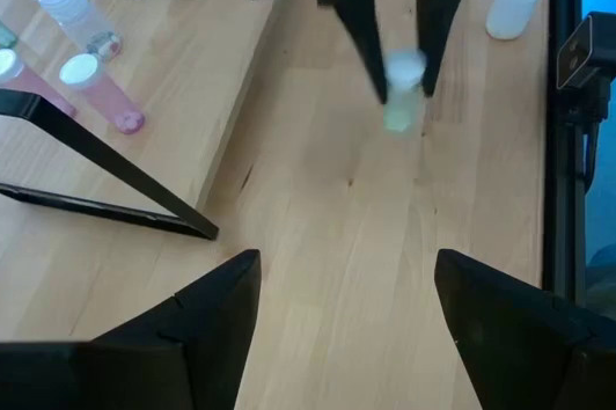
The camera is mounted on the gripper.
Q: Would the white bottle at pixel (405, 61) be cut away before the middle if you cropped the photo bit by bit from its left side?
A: no
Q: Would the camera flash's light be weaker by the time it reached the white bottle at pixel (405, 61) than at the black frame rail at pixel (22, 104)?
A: yes
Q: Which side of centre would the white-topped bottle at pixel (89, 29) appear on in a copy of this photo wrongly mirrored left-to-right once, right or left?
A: right
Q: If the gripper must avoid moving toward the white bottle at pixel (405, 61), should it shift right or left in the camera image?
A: left
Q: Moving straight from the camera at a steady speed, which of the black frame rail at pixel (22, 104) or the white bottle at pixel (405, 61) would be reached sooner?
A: the black frame rail
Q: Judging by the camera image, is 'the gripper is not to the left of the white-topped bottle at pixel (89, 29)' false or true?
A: true
